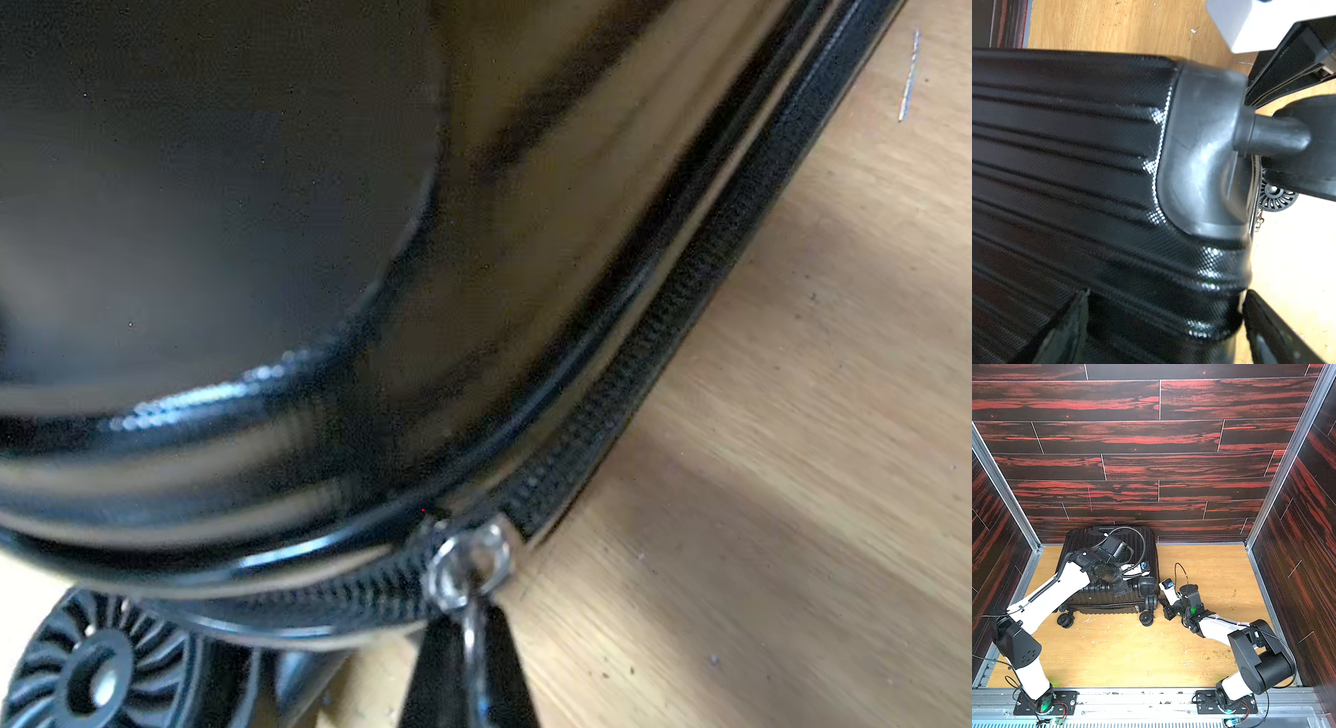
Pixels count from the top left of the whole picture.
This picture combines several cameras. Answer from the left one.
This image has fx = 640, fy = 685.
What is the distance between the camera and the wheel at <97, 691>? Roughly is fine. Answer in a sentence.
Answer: In camera coordinates, the wheel at <97, 691> has a depth of 13 cm.
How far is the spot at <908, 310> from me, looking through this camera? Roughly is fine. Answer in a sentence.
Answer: Relative to the camera, the spot at <908, 310> sits at a depth of 22 cm.
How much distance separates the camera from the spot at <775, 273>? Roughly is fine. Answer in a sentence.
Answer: Judging by eye, the spot at <775, 273> is 22 cm from the camera.
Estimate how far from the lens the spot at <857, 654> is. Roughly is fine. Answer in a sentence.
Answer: The distance between the lens and the spot at <857, 654> is 18 cm.
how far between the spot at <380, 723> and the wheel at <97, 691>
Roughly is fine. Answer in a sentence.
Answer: Taking depth into account, the spot at <380, 723> and the wheel at <97, 691> are 7 cm apart.
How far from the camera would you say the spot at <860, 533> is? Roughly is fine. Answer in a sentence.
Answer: Along the camera's viewing axis, the spot at <860, 533> is 19 cm out.
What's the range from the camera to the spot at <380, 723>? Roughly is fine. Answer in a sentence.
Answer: The spot at <380, 723> sits 17 cm from the camera.
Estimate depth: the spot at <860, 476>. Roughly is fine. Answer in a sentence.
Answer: The spot at <860, 476> is at a depth of 19 cm.
